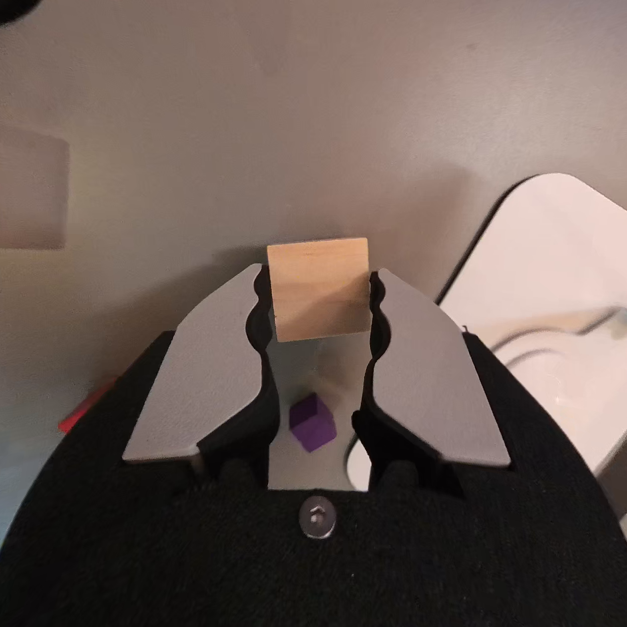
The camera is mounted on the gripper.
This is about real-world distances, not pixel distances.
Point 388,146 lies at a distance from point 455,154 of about 0.035 meters.
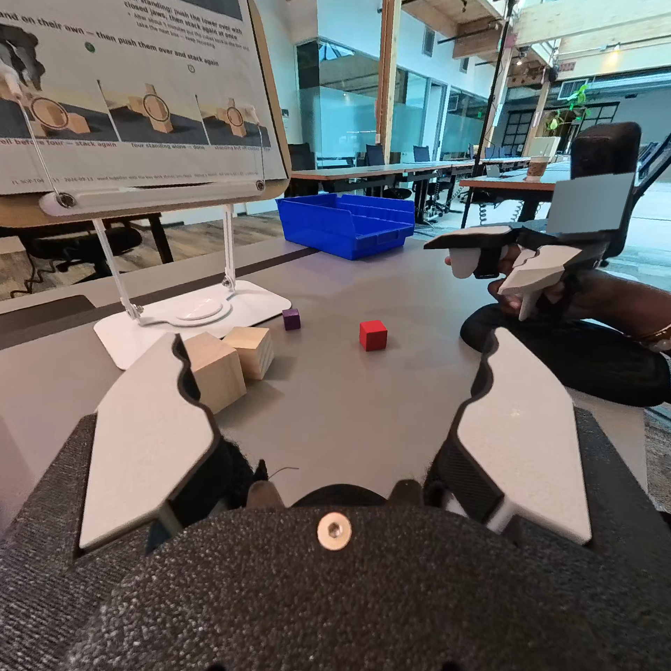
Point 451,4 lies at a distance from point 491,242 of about 7.600 meters.
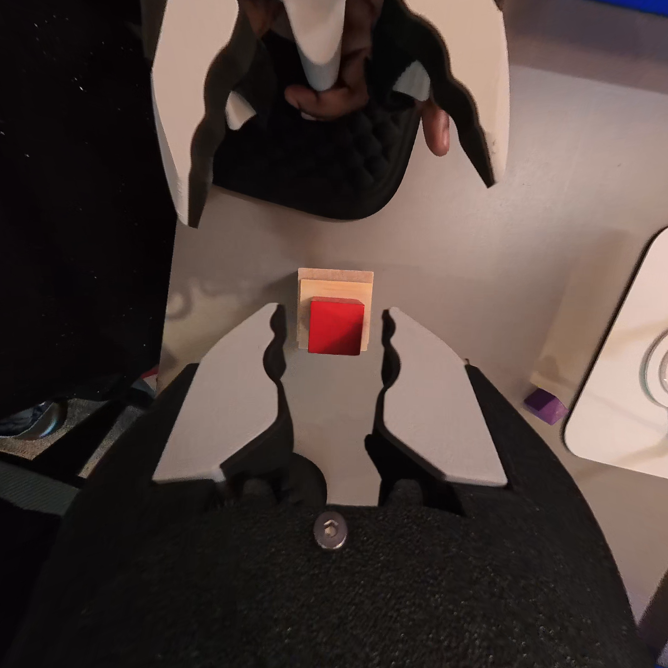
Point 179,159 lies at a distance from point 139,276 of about 0.161 meters.
